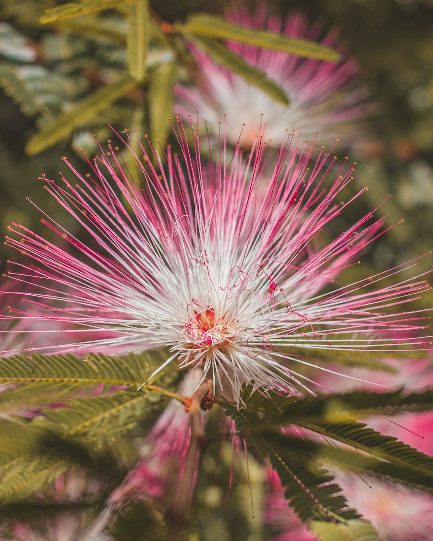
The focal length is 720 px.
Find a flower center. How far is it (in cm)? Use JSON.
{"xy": [207, 331], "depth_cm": 11.9}
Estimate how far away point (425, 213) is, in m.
0.194
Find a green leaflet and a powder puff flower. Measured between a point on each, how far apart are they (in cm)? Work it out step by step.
Green leaflet: pixel (255, 37), depth ≈ 14.0 cm
Powder puff flower: pixel (298, 78), depth ≈ 17.6 cm
Difference in the image plane ≈ 1.3 cm
Depth difference = 17.6 - 14.0 = 3.6 cm
Straight-line distance = √(difference in the image plane² + depth difference²) = √(1.3² + 3.6²) = 3.8 cm
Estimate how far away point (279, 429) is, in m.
0.104
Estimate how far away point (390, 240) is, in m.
0.184
